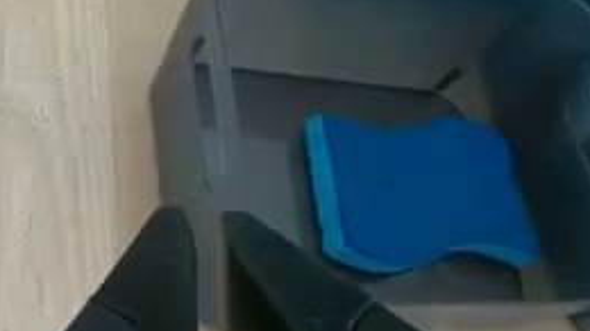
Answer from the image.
Camera distance of the spot at pixel [355, 320]? Round it. Spell it out. -> Seven centimetres
What's the z-distance of the spot at pixel [568, 239] from the camera? Round it. Spell it out. -> Thirty-six centimetres
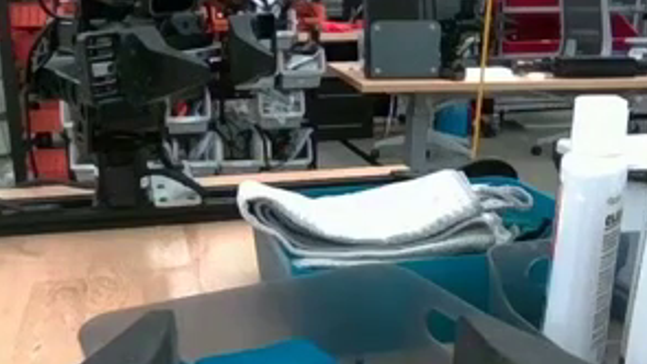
Camera distance of the spot at pixel [492, 334]? Round it. Spell it out. -> Ten centimetres
What's the z-distance of the spot at pixel [310, 106] from the camera? Round it. Spell it out. -> Two hundred sixty-four centimetres
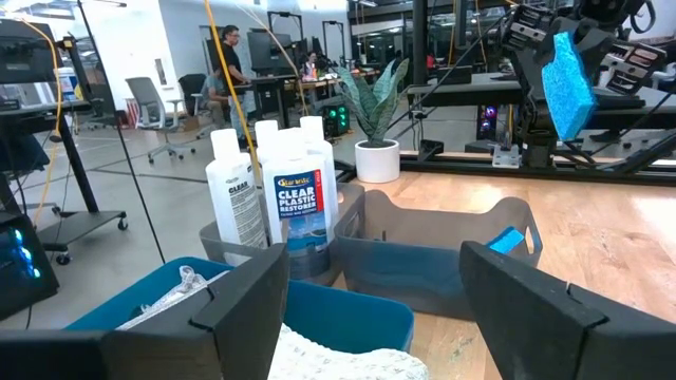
Camera distance of the spot at pixel [6, 239]? Round it. Spell it out. -> One hundred seventy-six centimetres
What's the z-distance of the spot at pixel [440, 238] from the camera? Round it. Spell it out. -> Forty-four centimetres
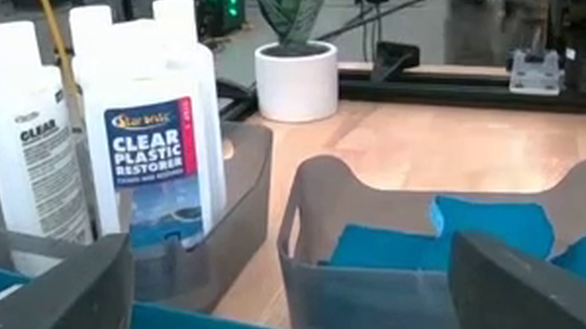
Camera distance of the spot at pixel [46, 94]? Round it. Spell it out. -> Thirty-six centimetres
What's the z-distance of the spot at pixel [253, 171] from the camera? Round it. Spell it out. -> Forty-eight centimetres
